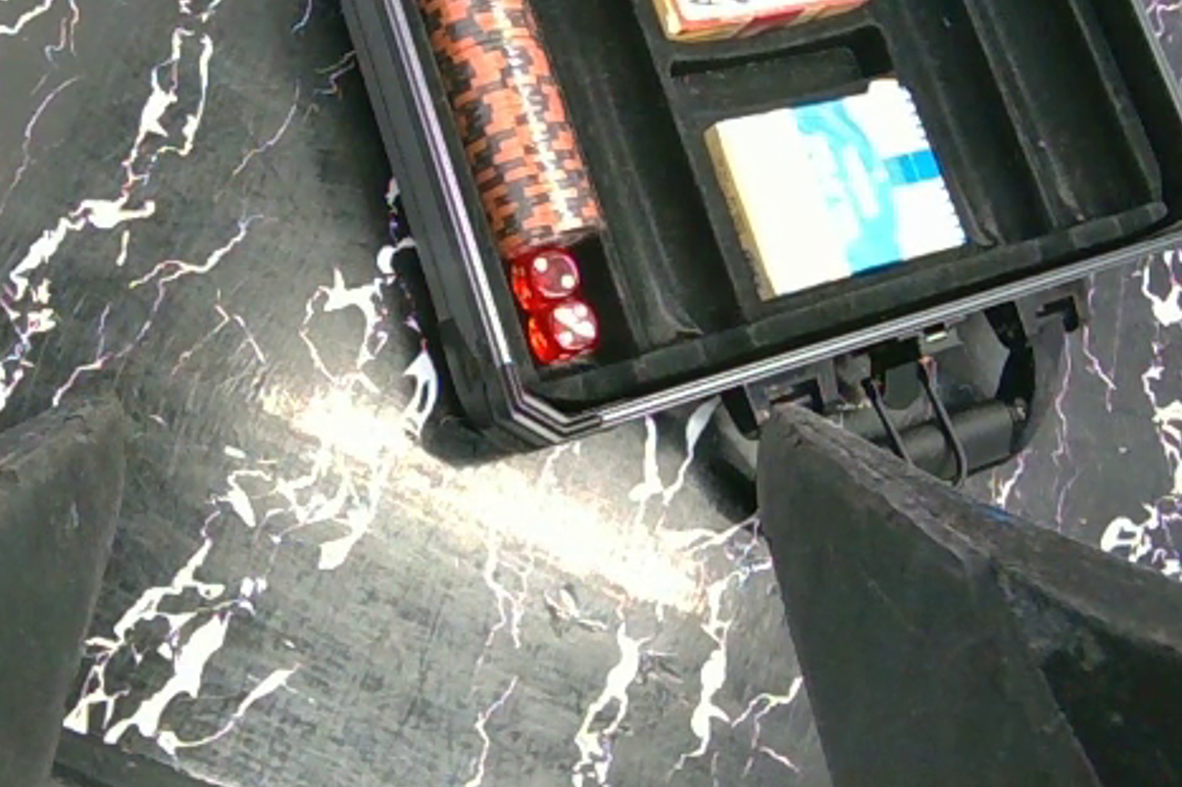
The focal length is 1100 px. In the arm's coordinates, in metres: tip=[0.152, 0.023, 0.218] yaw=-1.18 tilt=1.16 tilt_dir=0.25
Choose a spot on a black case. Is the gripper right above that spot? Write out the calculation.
Black case: at (998, 24)
Going straight down, the gripper lands at: (239, 515)
Offset right in the picture: about 0.312 m
Offset up in the picture: about 0.214 m
Picture right, in the arm's axes = (cos(yaw), sin(yaw)) = (cos(-1.18), sin(-1.18)) = (0.381, -0.925)
Picture up, in the arm's axes = (-sin(yaw), cos(yaw)) = (0.925, 0.381)
Move = offset right * picture right + offset up * picture up = 0.312 * (0.381, -0.925) + 0.214 * (0.925, 0.381) = (0.317, -0.207) m
Target = tip + move = (0.152, 0.023) + (0.317, -0.207) = (0.469, -0.184) m
Distance to move = sqrt(0.317^2 + (-0.207)^2) = 0.379 m
Lined up (within 0.02 m)? 0.379 >= 0.02, so no
